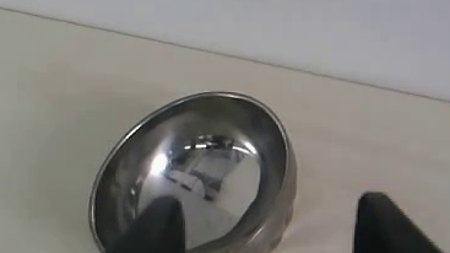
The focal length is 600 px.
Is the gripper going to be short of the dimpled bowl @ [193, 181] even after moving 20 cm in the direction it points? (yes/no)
yes
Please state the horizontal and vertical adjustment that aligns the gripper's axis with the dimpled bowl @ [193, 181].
The sideways and vertical offset from the gripper's axis to the dimpled bowl @ [193, 181] is 4.9 cm to the left and 13.9 cm down.
